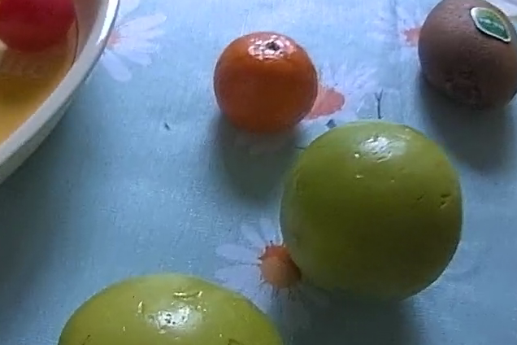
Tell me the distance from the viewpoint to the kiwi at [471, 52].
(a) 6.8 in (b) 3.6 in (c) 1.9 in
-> a
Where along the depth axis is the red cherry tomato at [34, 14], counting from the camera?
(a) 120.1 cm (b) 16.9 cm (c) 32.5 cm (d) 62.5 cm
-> b
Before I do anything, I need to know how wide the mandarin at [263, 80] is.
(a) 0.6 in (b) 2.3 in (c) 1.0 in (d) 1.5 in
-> d
